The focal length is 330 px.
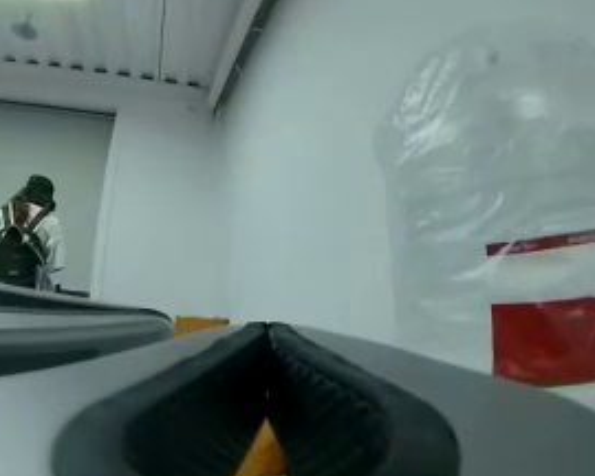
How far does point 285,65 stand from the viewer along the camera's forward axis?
4.923 feet

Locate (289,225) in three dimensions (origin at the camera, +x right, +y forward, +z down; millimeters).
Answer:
(-31, 1354, -48)

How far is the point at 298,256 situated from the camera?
1.270 metres

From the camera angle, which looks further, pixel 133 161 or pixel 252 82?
pixel 133 161

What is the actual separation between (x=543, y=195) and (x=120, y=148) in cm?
313.7

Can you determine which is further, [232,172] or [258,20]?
[232,172]

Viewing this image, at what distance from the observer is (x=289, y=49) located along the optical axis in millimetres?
1439

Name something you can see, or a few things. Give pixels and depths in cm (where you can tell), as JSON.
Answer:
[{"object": "bottle", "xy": [547, 223], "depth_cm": 19.9}, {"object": "person", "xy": [23, 232]}]

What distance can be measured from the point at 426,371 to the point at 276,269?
1.405m

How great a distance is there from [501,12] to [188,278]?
2.766 metres

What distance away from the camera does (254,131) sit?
6.396 feet

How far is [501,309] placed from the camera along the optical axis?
0.708 ft

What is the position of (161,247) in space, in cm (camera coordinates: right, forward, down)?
(-114.4, 273.3, 11.2)

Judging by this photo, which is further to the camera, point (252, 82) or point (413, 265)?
point (252, 82)

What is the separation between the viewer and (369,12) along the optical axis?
0.827 metres

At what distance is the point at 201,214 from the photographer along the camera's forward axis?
2868mm

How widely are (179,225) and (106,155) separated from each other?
3.195 ft

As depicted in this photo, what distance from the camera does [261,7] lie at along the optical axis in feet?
5.966
